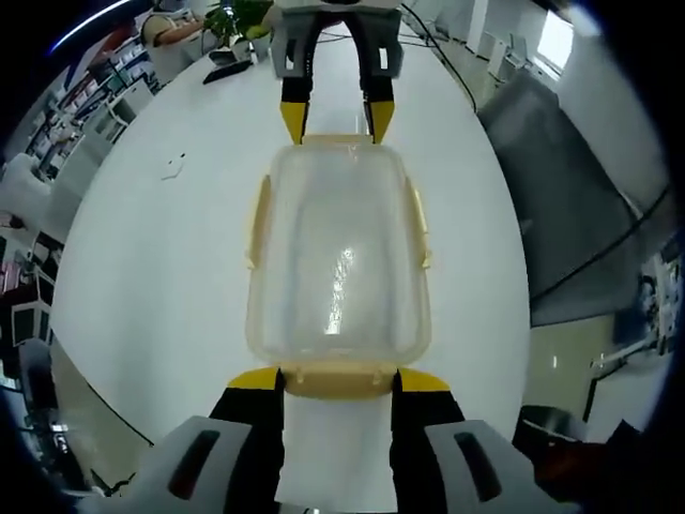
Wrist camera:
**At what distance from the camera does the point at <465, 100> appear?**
36.0 centimetres

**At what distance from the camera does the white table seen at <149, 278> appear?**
25.3 centimetres

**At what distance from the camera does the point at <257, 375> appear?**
9.2 centimetres

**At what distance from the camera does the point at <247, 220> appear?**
27.1 centimetres

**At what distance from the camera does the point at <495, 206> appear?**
26.5 centimetres

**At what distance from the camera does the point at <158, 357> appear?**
21.7 centimetres

